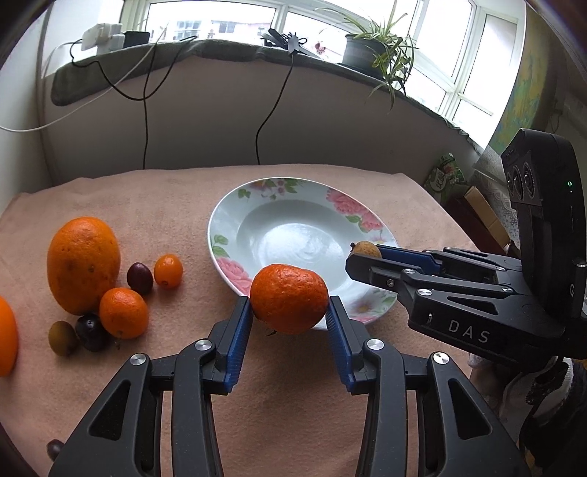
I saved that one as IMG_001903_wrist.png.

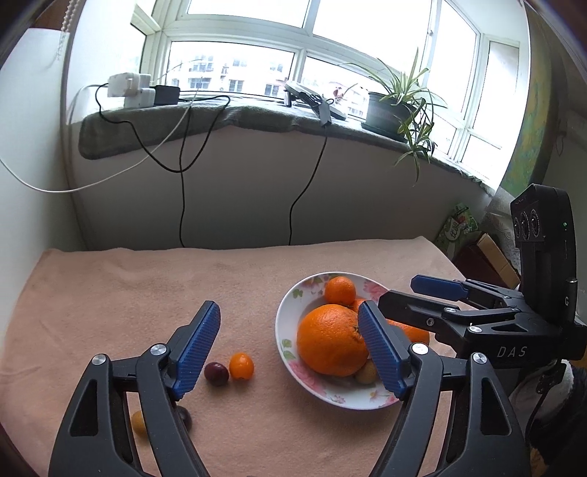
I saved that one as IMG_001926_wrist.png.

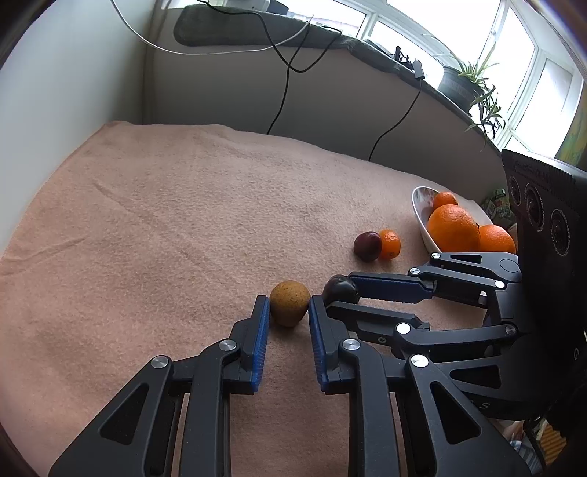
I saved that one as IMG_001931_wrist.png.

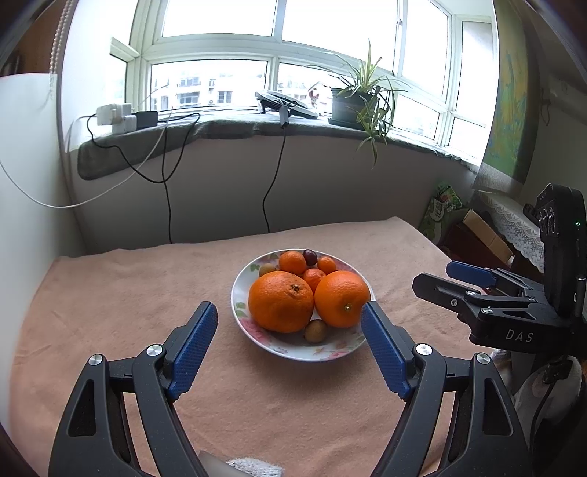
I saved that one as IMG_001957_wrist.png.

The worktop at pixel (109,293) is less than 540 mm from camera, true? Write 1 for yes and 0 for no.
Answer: 1
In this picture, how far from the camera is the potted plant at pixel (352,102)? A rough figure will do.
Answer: approx. 509 mm
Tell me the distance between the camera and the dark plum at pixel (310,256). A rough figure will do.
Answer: approx. 313 mm
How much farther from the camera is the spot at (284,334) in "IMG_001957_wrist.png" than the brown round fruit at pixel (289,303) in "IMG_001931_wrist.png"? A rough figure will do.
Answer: 119 mm
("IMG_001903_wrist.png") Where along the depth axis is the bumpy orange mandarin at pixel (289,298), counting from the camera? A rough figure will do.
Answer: approx. 98 mm
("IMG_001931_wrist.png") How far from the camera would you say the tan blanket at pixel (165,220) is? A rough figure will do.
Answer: approx. 147 mm
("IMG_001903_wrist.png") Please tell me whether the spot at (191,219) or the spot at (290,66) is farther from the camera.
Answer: the spot at (290,66)
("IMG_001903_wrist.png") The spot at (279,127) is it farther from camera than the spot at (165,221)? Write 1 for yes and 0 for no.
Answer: 1
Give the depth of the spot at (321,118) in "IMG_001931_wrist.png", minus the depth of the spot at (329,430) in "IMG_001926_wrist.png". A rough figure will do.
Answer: 236 mm
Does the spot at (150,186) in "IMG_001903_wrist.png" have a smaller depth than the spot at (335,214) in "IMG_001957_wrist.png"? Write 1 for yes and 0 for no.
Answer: 1
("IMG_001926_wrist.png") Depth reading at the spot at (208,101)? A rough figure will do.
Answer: approx. 372 mm
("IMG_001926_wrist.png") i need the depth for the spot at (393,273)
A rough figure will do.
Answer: approx. 360 mm
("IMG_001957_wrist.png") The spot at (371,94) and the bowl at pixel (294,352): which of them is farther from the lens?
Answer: the spot at (371,94)
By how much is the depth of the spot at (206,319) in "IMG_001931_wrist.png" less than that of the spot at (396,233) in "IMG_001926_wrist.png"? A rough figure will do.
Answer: 560 mm
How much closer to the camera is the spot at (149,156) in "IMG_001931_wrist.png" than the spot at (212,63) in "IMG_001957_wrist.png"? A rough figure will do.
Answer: 658 mm
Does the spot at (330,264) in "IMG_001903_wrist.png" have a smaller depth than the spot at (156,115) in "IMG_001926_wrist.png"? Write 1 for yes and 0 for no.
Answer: 1
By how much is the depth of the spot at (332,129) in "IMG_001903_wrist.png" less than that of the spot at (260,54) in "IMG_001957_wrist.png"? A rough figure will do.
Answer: 387 mm
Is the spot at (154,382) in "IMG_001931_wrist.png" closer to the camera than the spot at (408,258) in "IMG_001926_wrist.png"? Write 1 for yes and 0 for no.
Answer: 1
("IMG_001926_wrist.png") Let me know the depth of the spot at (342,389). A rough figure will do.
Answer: approx. 175 mm
